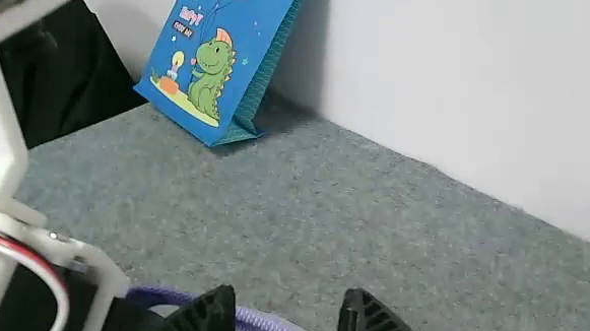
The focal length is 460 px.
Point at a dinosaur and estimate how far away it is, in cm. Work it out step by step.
Position in the image: (216, 54)
Opposite edges: (200, 110), (223, 29)
Apparent span = √((223 − 200)² + (110 − 29)²) = 84 px
Physical span ≈ 10.5 cm
Distance = focal length × physical span / apparent span = 460 × 10.5 / 84 = 57.5 cm
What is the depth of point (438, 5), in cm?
44.2
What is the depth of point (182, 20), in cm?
63.0
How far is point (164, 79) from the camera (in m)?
0.64
